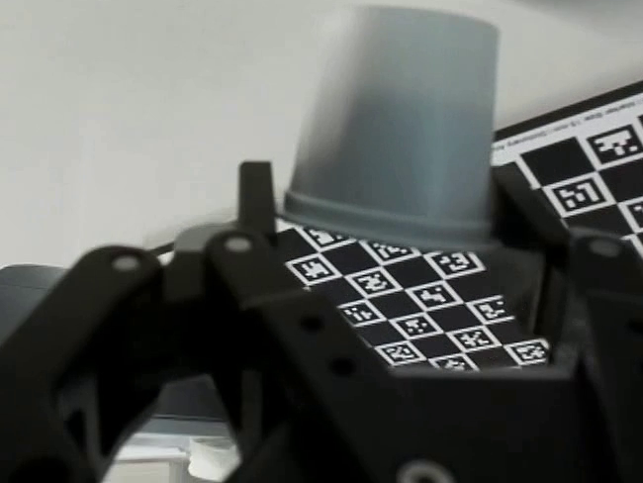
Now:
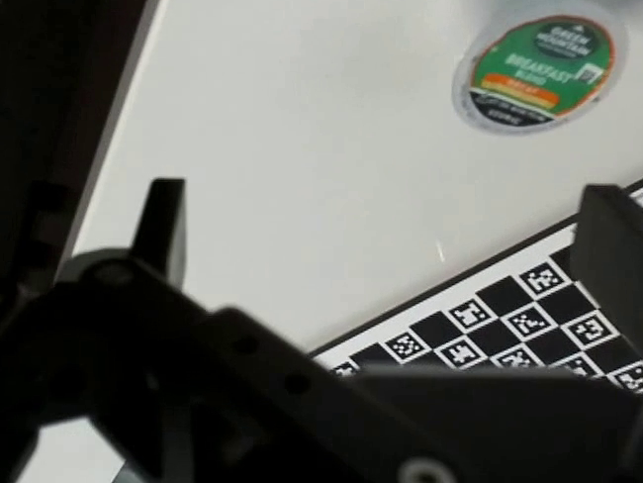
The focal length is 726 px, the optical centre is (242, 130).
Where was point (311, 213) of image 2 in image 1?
[134, 122]
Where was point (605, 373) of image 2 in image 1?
[464, 301]
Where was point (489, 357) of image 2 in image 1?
[343, 275]
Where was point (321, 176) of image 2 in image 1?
[142, 85]
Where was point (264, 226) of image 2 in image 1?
[77, 131]
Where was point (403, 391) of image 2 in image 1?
on the gripper
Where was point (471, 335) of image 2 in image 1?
[326, 253]
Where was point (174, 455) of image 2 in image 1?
on the gripper
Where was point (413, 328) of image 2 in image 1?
hidden
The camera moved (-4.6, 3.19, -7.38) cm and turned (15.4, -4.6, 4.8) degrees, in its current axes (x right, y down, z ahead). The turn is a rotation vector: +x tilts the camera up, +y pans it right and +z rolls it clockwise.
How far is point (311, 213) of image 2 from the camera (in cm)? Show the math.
In image 1: (134, 122)
Lens distortion: small
With the camera's turn undone = (134, 122) rotated by (-15.4, 4.6, -4.8) degrees = (199, 327)
Parallax in y = 327 − 213 = 114 px
Pixels from centre = 327 − 130 = 197 px
Depth = (focal length × move down − pixels from centre × move ahead) / parallax = (726 × 3.19 − 197 × (-7.38)) / 114 = (2315.94 − (-1453.86)) / 114 = 3769.8 / 114 = 33.1 cm
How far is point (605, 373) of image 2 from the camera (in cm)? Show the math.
In image 1: (464, 301)
Lens distortion: small
With the camera's turn undone = (464, 301) rotated by (-15.4, 4.6, -4.8) degrees = (582, 510)
Parallax in y = 510 − 373 = 137 px
Pixels from centre = 510 − 130 = 380 px
Depth = (focal length × move down − pixels from centre × move ahead) / parallax = (726 × 3.19 − 380 × (-7.38)) / 137 = (2315.94 − (-2804.4)) / 137 = 5120.34 / 137 = 37.4 cm
